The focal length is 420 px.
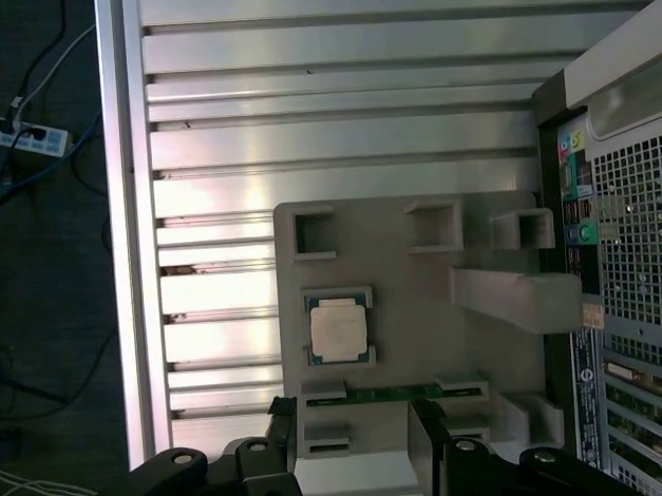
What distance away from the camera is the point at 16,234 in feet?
3.75

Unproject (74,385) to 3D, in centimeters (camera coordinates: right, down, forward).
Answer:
(-71.8, 38.5, 114.7)

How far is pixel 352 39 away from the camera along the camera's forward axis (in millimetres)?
349

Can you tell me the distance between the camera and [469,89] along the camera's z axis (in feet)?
1.15

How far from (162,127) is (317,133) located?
12.9 cm

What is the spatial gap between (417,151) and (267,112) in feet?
0.42

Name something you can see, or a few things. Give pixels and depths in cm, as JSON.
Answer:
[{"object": "grey tray", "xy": [414, 313], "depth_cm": 34.2}, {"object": "cpu", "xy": [339, 329], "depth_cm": 32.5}]

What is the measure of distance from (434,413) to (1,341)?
4.608 feet

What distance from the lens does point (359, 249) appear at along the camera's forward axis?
1.117 feet

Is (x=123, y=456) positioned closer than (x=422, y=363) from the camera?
No

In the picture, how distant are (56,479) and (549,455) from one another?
1466mm

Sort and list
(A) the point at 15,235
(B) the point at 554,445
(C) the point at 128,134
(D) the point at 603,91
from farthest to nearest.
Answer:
(A) the point at 15,235, (C) the point at 128,134, (B) the point at 554,445, (D) the point at 603,91

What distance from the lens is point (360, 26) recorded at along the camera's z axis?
0.35 m

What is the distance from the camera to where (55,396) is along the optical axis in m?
1.14

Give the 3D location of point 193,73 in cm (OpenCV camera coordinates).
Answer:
(-11.3, -14.4, 34.5)

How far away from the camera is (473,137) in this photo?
0.35 m

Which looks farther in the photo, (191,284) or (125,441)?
(125,441)

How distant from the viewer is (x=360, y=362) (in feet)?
1.08
